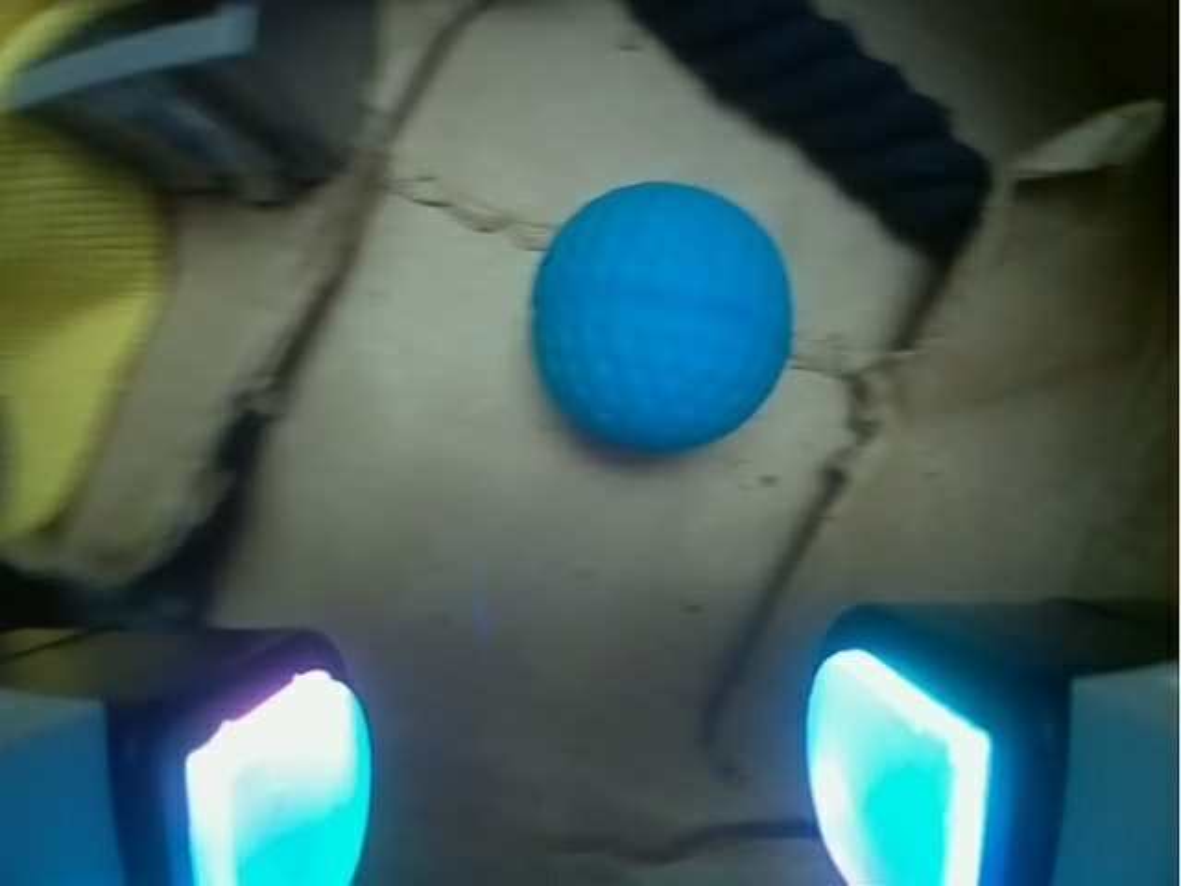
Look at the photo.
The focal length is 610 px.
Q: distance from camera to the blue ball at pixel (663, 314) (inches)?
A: 3.6in
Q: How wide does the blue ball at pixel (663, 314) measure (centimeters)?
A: 4.2cm
